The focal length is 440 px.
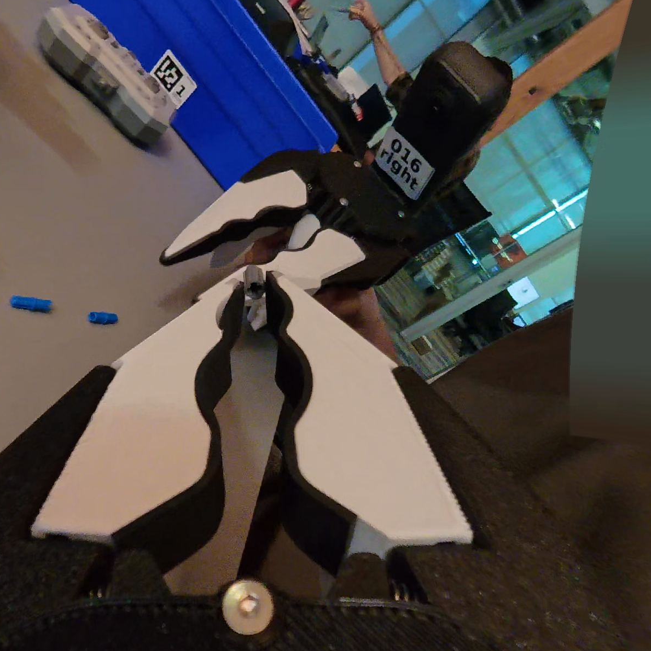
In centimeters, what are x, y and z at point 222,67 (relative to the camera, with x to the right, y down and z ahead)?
(-9.6, -23.0, 38.4)

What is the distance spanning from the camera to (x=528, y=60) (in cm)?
511.4

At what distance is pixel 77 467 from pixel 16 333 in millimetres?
126

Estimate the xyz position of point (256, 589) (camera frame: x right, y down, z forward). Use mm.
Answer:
(-9, 33, 53)

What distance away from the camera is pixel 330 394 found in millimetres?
90

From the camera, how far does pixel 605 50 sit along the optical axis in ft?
8.16

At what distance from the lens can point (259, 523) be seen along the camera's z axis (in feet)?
0.76

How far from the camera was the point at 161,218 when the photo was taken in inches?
11.96

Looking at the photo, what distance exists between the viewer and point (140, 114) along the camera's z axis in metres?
0.31

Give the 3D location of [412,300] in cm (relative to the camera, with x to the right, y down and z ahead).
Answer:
(81.6, -25.2, 478.6)

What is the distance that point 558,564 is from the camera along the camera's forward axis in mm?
67

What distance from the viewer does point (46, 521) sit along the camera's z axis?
59 mm

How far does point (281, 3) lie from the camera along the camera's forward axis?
146.8 cm
